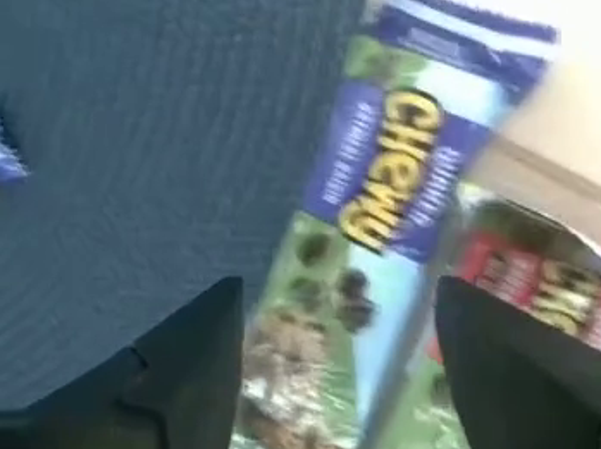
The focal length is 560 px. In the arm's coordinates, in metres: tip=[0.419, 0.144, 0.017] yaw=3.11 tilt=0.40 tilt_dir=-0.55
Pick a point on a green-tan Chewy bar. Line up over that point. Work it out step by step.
Green-tan Chewy bar: at (381, 200)
Where the gripper would land: (361, 275)
Offset right in the picture: about 0.004 m
Offset up in the picture: about 0.017 m
Picture right, in the arm's axes = (cos(yaw), sin(yaw)) = (cos(3.11), sin(3.11)) = (-1.000, 0.032)
Picture up, in the arm's axes = (-sin(yaw), cos(yaw)) = (-0.032, -1.000)
Move = offset right * picture right + offset up * picture up = 0.004 * (-1.000, 0.032) + 0.017 * (-0.032, -1.000) = (-0.005, -0.017) m
Goal = tip + move = (0.419, 0.144) + (-0.005, -0.017) = (0.414, 0.127) m
Distance to move = sqrt((-0.005)^2 + (-0.017)^2) = 0.018 m
Already lined up (within 0.02 m)? 0.018 < 0.02, so yes
